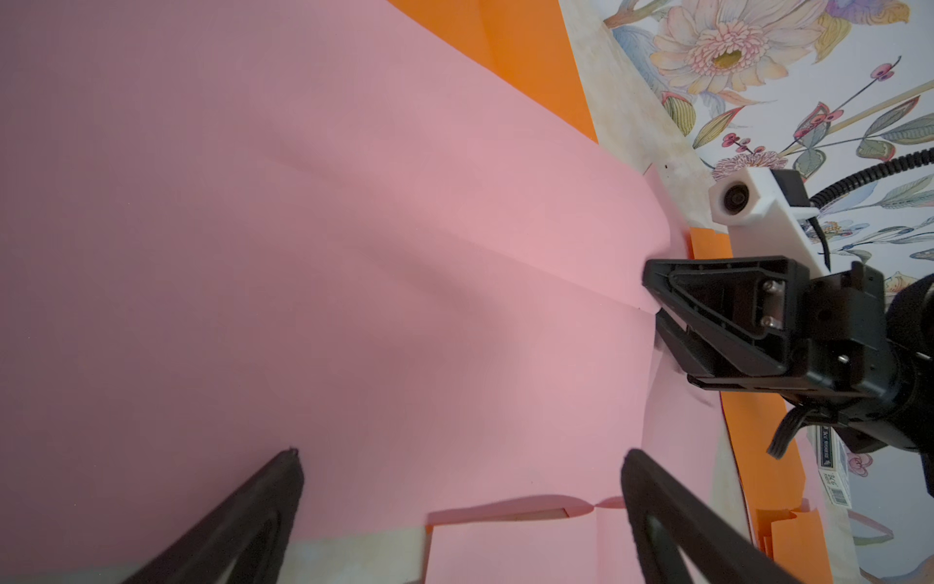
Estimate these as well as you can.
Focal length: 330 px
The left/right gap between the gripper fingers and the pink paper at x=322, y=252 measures 5 centimetres left.
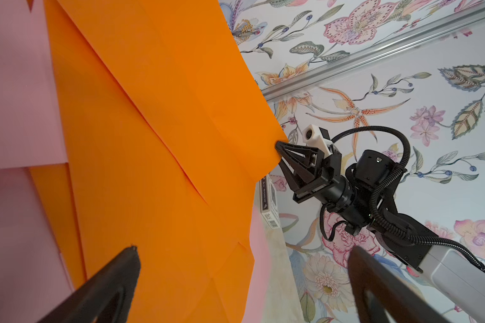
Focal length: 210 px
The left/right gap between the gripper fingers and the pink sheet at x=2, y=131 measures 10 centimetres left.
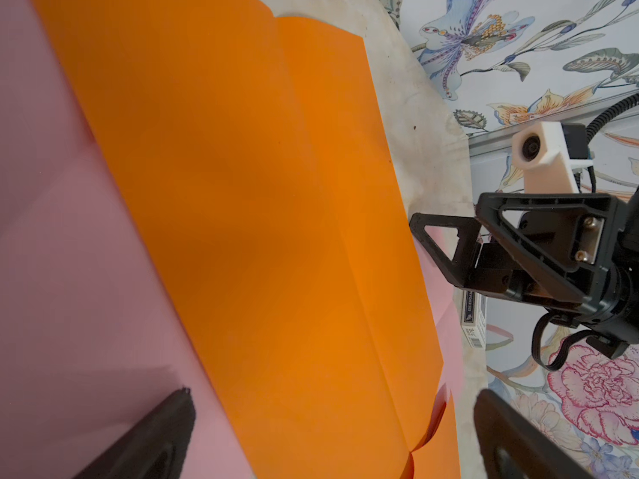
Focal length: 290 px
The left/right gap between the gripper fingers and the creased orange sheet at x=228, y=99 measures 4 centimetres left.
